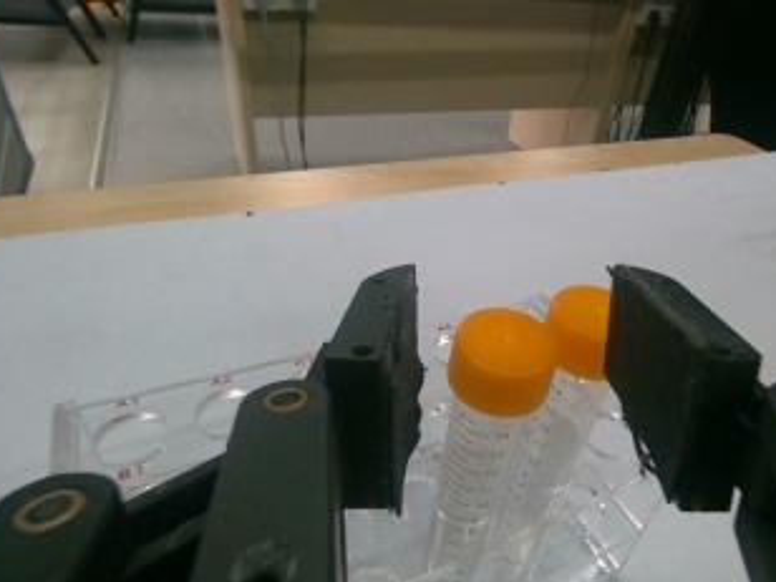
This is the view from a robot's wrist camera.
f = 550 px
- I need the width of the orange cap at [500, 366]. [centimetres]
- About 1.9 centimetres, judging by the image.
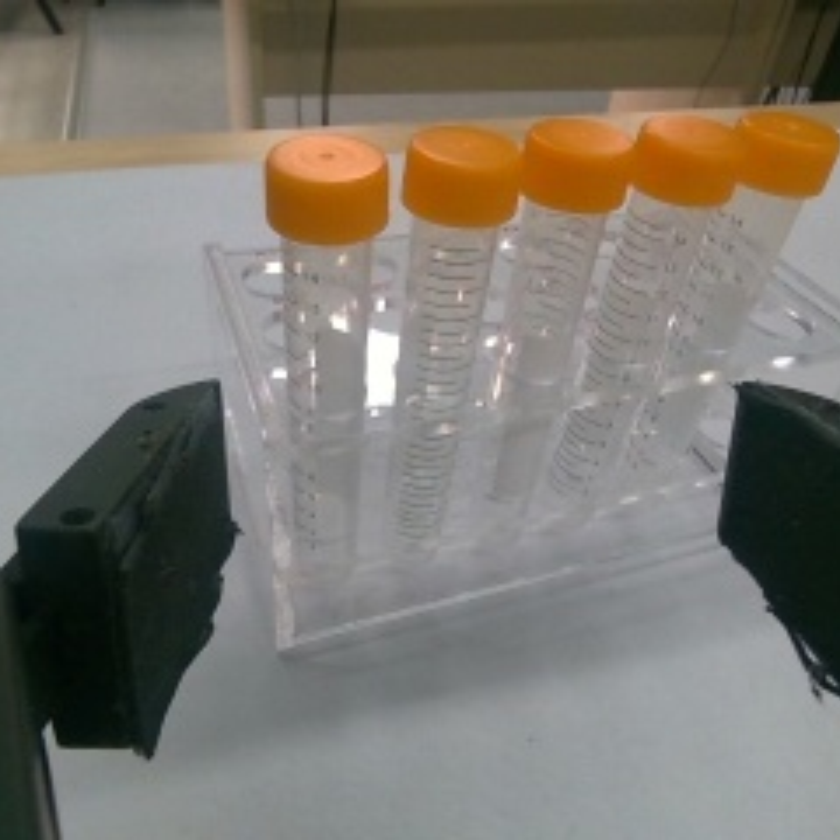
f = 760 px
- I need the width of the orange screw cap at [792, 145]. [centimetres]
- About 1.7 centimetres, judging by the image.
